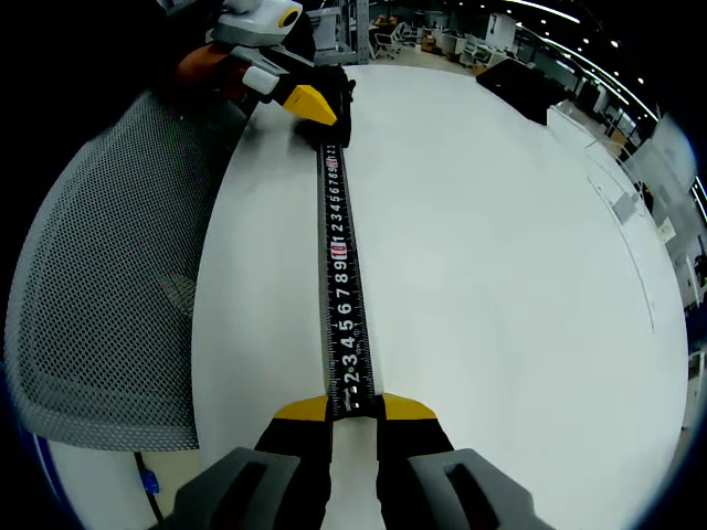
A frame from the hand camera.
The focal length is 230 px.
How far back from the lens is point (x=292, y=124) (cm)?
Its depth is about 24.1 cm.

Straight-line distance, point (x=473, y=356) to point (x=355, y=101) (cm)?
My estimate is 34.1 cm.

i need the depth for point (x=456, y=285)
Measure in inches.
Depth: 6.1 in.

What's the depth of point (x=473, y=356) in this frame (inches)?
About 5.3 in.

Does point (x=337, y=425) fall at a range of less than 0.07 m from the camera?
No.

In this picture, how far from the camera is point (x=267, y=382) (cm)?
About 13.0 cm from the camera.

